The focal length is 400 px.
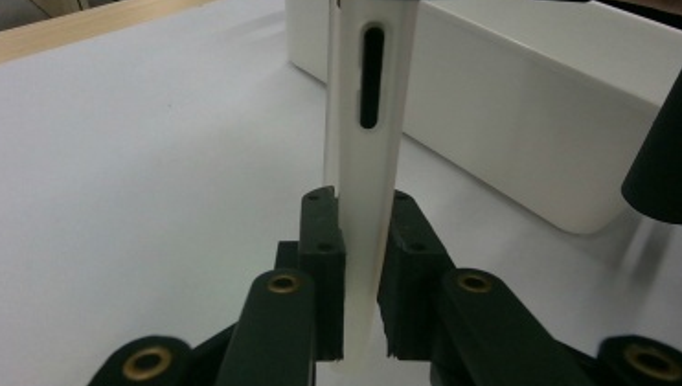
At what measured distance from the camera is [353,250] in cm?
8.7

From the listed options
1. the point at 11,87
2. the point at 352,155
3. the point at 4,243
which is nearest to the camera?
the point at 352,155

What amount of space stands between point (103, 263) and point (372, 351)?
14.2 centimetres

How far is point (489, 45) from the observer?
0.710 ft

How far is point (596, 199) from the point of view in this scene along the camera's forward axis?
22.6 cm

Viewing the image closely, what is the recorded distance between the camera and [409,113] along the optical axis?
10.96 inches

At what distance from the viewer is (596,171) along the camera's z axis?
0.712 feet

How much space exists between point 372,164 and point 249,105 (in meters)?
0.246

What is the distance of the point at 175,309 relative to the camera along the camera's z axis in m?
0.188

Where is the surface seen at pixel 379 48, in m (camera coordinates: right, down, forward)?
(0.006, -0.022, 0.061)

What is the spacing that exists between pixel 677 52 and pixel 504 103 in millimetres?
137

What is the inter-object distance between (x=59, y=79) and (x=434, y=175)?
286 millimetres

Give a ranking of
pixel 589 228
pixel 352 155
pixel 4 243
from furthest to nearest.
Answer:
pixel 589 228 > pixel 4 243 > pixel 352 155

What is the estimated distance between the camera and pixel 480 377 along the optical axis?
5.4 centimetres

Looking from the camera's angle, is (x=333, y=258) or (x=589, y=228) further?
(x=589, y=228)

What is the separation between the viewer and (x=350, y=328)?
10.0cm

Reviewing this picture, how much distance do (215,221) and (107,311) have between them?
7.0cm

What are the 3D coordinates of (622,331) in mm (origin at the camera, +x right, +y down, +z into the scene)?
(148, 73, 216)

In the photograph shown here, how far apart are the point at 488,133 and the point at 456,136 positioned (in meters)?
0.022

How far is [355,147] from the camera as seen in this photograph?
2.82 inches

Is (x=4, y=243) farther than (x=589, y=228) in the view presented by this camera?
No

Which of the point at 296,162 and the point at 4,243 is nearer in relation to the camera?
the point at 4,243

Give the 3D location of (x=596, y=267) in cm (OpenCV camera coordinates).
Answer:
(15.1, 4.4, 24.2)
